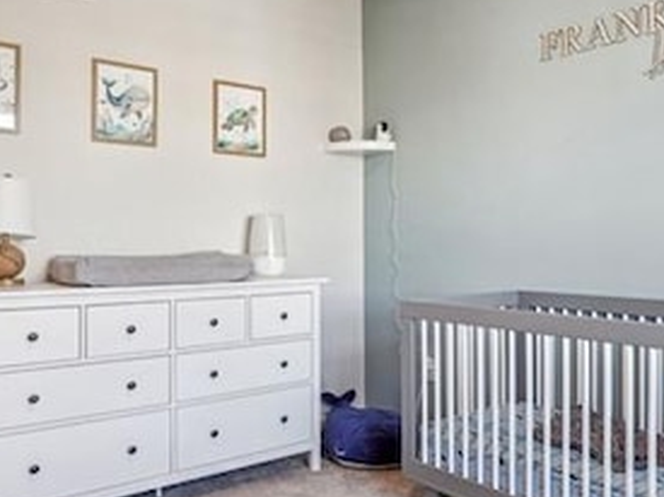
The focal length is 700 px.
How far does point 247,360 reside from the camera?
116 inches

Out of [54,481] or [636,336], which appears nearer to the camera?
[636,336]

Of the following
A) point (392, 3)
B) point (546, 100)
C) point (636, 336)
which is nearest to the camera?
point (636, 336)

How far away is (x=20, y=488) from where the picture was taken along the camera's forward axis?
241 centimetres

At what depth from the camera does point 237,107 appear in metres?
3.48

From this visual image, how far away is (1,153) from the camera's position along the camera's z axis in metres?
2.85

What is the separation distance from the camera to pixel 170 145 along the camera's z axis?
10.7 feet

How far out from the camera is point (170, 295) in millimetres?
2736

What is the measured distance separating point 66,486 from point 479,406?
1485 mm

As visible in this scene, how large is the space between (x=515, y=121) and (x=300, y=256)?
4.30 ft

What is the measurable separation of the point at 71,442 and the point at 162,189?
122cm

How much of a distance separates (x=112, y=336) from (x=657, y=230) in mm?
2051

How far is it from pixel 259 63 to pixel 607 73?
5.55 ft

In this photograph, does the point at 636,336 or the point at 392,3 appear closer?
the point at 636,336

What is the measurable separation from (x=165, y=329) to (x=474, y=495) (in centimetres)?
130

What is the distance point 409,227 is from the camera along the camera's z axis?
143 inches

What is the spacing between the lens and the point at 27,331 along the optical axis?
7.95ft

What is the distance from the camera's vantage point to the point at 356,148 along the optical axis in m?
3.69

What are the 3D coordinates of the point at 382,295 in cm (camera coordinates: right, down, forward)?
(29, 26, 383)

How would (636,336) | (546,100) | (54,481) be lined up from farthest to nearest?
(546,100), (54,481), (636,336)

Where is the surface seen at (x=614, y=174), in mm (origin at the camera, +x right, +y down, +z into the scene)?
(1106, -284, 2684)

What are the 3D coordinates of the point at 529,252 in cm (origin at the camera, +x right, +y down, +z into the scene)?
(87, 2, 302)

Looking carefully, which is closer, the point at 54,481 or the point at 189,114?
the point at 54,481
